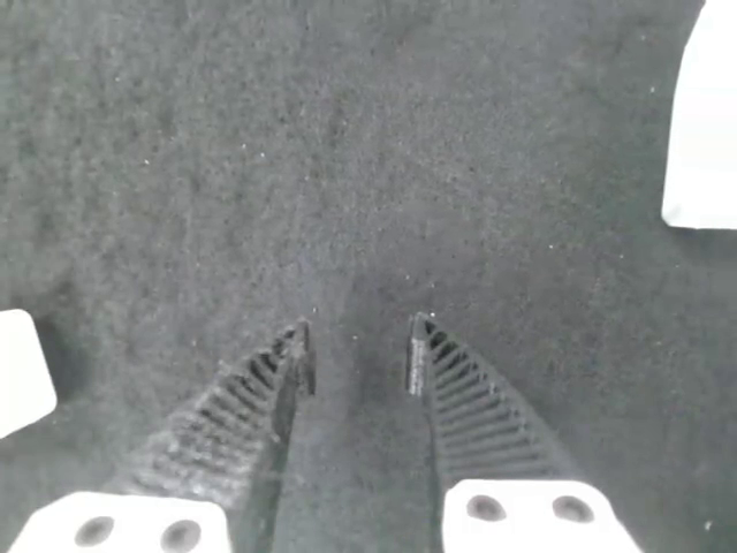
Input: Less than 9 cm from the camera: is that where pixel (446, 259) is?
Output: no
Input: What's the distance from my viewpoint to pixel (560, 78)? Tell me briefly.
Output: Around 13.8 cm.
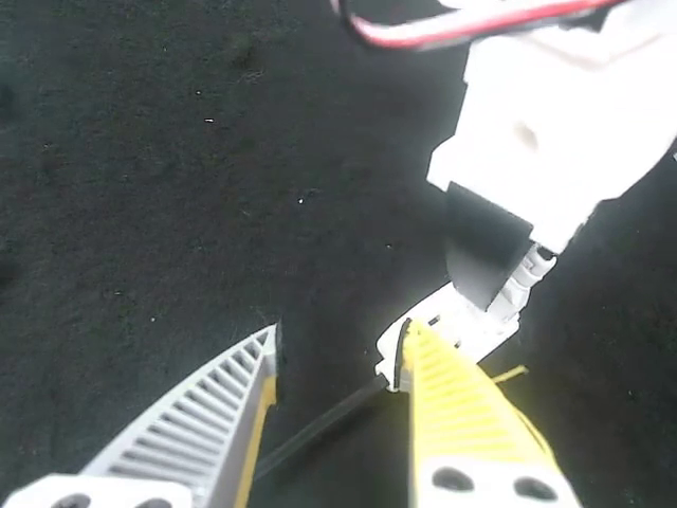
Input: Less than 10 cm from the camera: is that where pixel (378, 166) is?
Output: no
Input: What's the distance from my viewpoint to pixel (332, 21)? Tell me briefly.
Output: Around 30.1 cm.
